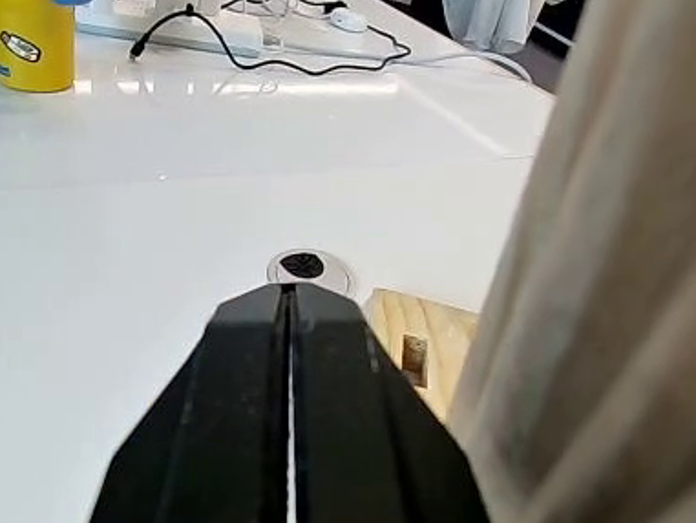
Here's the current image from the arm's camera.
depth of the point at column 39, row 10 430 mm
Range to the point at column 46, row 361? 253 mm
Depth reading at the point at column 123, row 17? 621 mm
Tell me the distance from the viewpoint to the point at column 143, row 227. 355 mm
From where the camera stands, is the point at column 278, row 260 or the point at column 322, row 309 closer? the point at column 322, row 309
From this vantage point, how far off is the point at column 221, row 209? 396 mm
